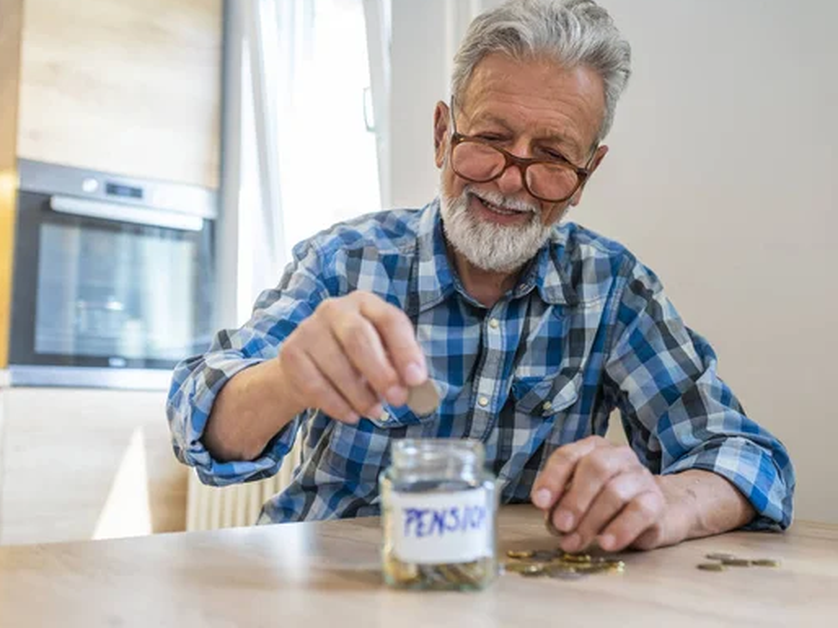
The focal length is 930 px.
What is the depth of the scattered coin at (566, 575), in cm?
70.3
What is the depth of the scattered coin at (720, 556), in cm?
83.1
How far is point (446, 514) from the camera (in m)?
0.624
